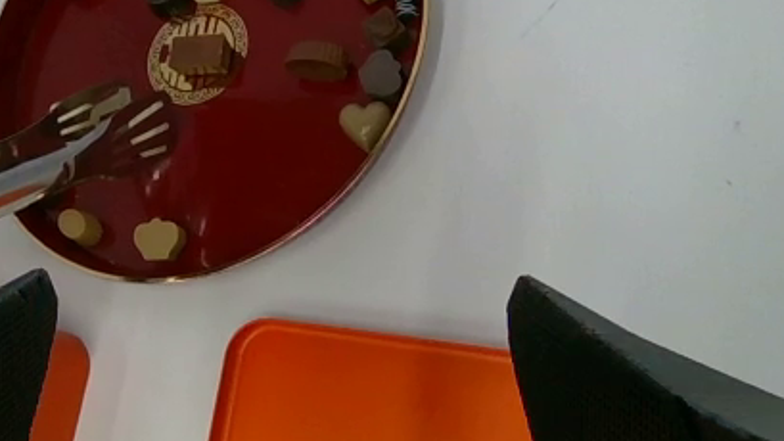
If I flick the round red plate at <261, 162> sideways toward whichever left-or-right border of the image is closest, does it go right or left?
left
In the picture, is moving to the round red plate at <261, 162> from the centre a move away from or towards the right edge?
away from
